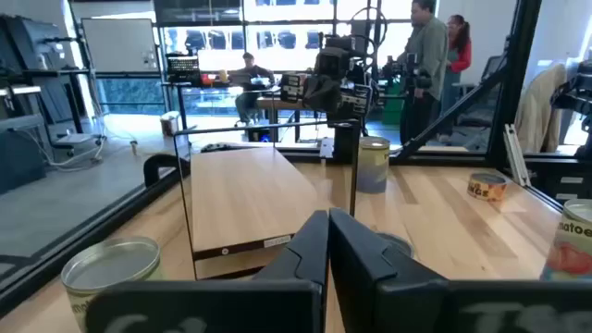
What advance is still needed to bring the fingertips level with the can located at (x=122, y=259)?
~108 mm.
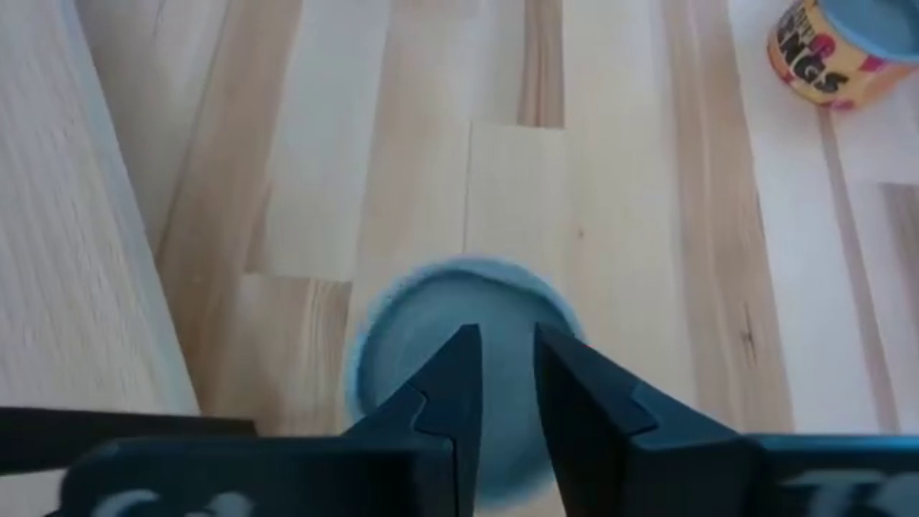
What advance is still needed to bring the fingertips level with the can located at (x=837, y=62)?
~129 mm.
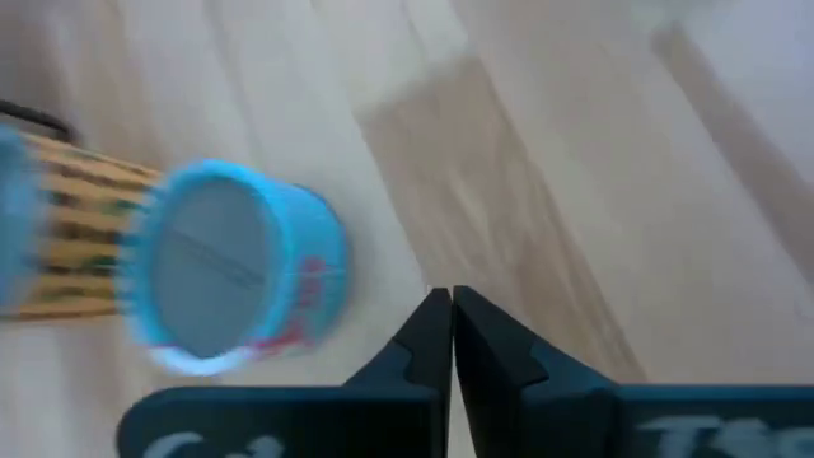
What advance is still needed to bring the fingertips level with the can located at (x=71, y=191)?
~22 mm.
